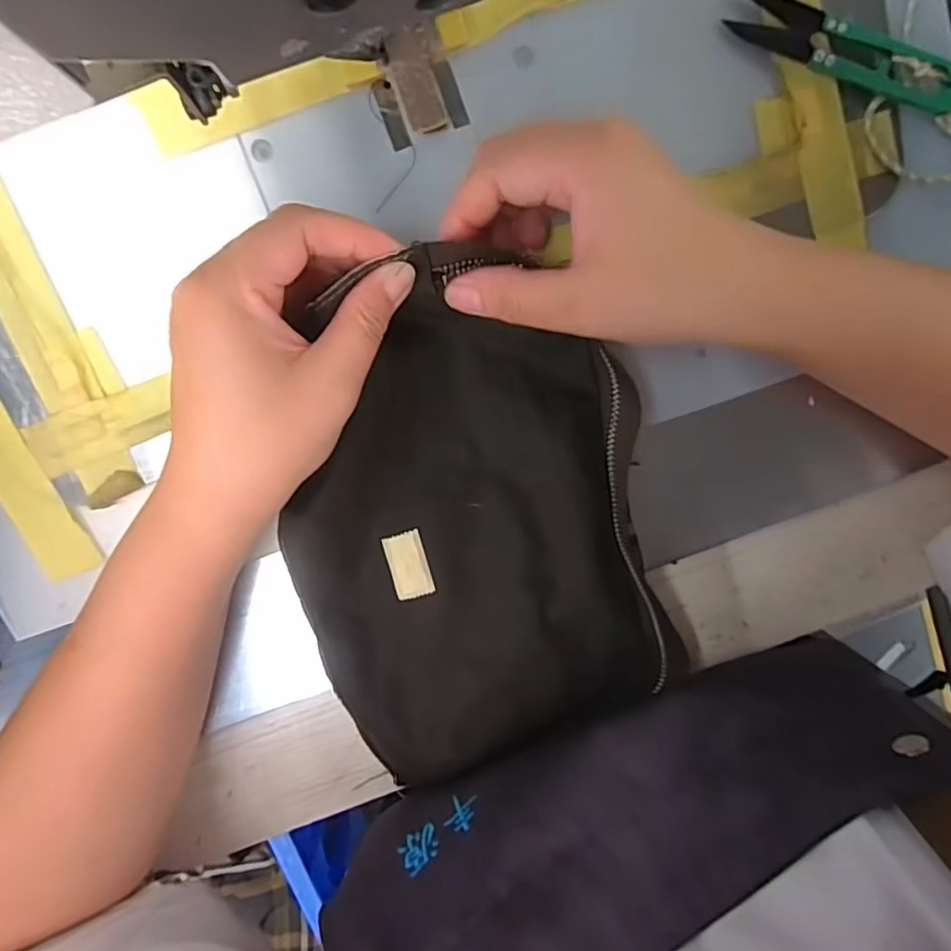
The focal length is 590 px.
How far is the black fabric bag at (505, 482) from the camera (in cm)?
25.7
